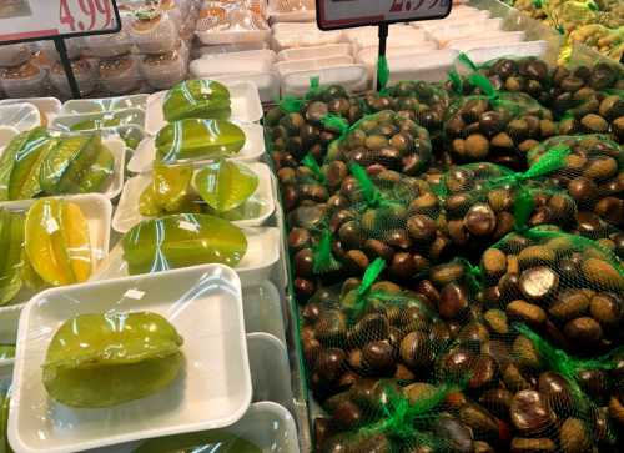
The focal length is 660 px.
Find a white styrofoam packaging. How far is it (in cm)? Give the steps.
Location: (245, 270)
Edge pixels: (92, 275), (280, 250)
Span in pixels = √((280 − 92)² + (275 − 250)²) = 190 px
True span ≈ 19.9 cm
Depth = focal length × true span / span in pixels = 660 × 19.9 / 190 = 69.1 cm
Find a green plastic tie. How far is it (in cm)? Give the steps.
Location: (366, 287)
Edge pixels: (352, 321), (380, 258)
Span in pixels = √((380 − 352)² + (321 − 258)²) = 69 px
True span ≈ 7.1 cm
Depth = focal length × true span / span in pixels = 660 × 7.1 / 69 = 67.9 cm
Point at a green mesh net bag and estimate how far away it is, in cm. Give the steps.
Location: (503, 201)
Edge pixels: (446, 215), (563, 190)
Span in pixels = √((563 − 446)² + (215 − 190)²) = 120 px
True span ≈ 13.4 cm
Depth = focal length × true span / span in pixels = 660 × 13.4 / 120 = 73.7 cm
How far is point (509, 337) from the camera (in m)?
0.633
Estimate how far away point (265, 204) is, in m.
0.773
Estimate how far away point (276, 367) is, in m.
0.644
